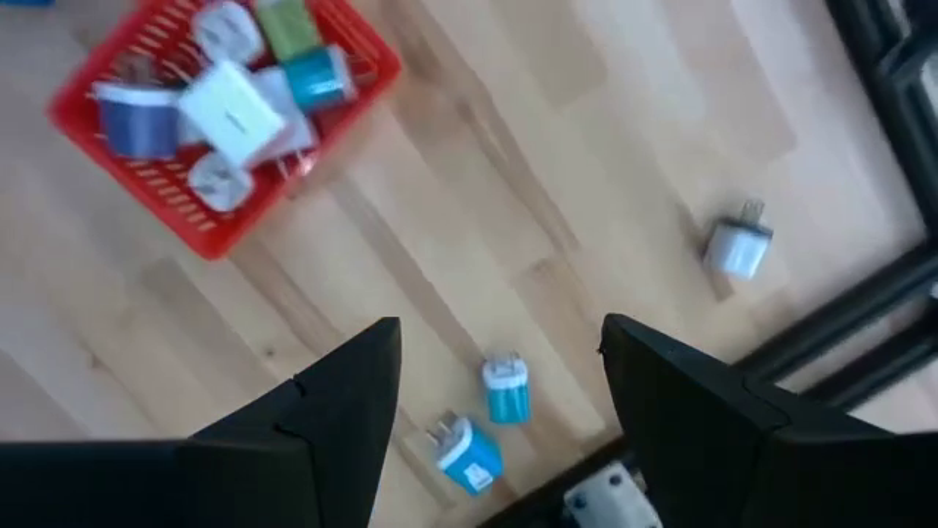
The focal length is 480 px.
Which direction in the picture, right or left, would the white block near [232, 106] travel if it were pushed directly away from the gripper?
Left.
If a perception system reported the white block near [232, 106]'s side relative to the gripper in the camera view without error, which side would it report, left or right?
Left.
